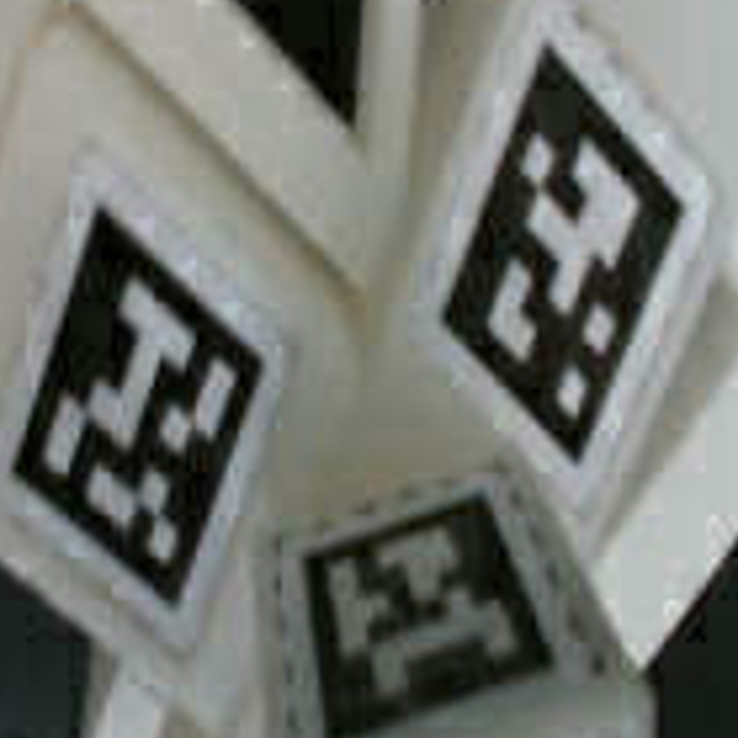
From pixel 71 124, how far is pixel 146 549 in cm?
2.7

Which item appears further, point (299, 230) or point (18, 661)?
point (18, 661)

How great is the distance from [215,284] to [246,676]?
26mm

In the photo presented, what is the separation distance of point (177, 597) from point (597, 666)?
4.6 cm

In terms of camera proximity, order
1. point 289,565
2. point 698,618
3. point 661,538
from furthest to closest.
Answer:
point 698,618 > point 661,538 > point 289,565

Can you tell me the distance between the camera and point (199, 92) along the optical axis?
90 mm

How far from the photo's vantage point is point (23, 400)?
8.5 cm

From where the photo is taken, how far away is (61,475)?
87 mm

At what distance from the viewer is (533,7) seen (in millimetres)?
86

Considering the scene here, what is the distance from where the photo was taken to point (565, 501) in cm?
9.7

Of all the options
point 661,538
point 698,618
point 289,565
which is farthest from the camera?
point 698,618

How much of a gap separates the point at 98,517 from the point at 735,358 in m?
0.14

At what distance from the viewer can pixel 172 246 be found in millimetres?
85

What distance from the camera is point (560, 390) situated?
0.10 m

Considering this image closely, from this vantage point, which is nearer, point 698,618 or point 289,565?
point 289,565

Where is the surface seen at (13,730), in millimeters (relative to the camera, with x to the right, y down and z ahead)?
(-88, 50, 205)

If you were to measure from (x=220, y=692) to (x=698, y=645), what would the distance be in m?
0.17

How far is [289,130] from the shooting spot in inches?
3.62

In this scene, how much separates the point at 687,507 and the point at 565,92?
0.11 m

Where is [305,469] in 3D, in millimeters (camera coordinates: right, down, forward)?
(-7, 6, 92)

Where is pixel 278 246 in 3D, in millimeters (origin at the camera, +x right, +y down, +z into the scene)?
(-10, -7, 91)

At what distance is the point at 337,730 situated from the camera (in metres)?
0.07

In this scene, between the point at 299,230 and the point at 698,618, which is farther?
the point at 698,618
